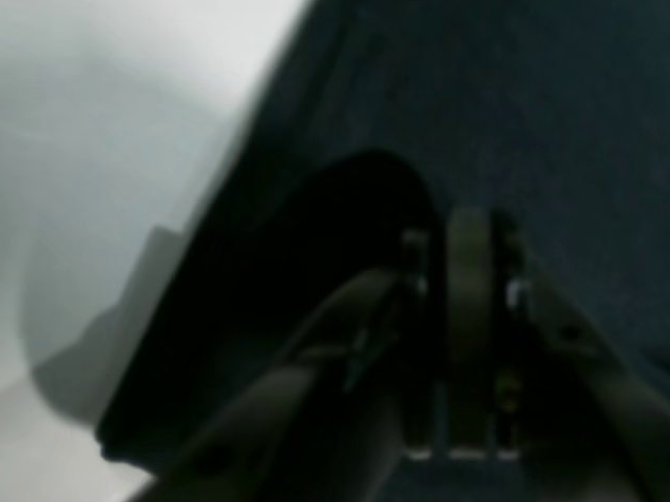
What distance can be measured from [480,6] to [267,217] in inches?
4.58

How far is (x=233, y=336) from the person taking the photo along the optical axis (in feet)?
0.528

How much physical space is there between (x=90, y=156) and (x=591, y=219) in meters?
0.170

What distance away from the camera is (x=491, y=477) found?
18.1cm

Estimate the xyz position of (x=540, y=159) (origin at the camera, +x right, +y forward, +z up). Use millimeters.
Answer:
(78, 209, 35)

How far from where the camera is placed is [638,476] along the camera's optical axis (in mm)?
56

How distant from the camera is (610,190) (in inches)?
8.53

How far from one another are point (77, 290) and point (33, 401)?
28mm

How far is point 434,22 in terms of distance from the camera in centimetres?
20.3

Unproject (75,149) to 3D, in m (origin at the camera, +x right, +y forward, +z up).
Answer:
(-0.067, 0.170, 0.027)

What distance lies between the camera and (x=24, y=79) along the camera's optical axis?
16.9 cm

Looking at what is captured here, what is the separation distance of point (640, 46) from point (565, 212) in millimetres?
93

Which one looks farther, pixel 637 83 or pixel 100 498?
pixel 637 83

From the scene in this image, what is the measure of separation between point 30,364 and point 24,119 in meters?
0.063

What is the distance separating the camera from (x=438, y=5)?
20.5cm

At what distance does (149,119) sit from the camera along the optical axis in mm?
176

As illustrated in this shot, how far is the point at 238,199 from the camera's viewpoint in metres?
0.177

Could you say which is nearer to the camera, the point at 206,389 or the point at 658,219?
the point at 206,389

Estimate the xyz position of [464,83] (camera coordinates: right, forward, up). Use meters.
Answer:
(0.047, 0.203, 0.061)

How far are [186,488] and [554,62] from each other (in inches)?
8.25
